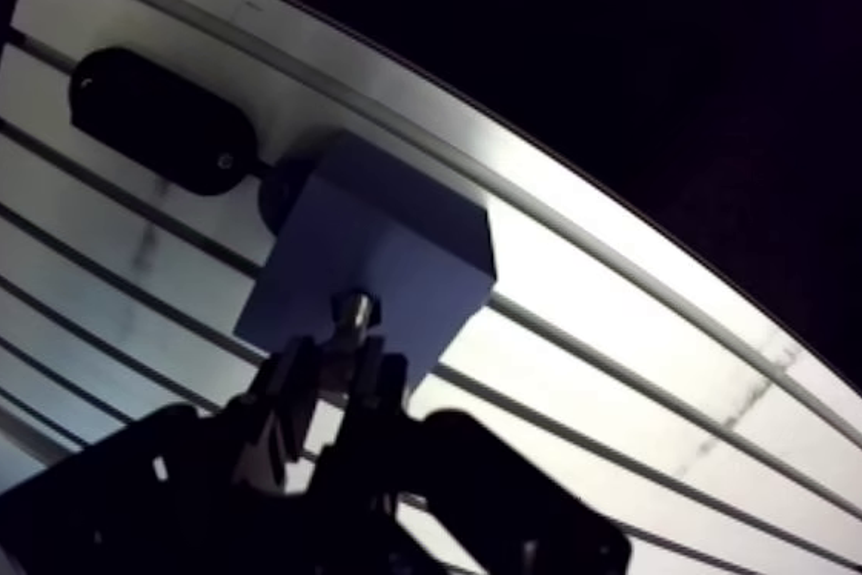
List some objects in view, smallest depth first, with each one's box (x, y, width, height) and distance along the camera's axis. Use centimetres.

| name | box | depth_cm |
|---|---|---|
| blue box | [235, 134, 261, 253] | 19.6 |
| black oval plate | [69, 48, 188, 147] | 24.0 |

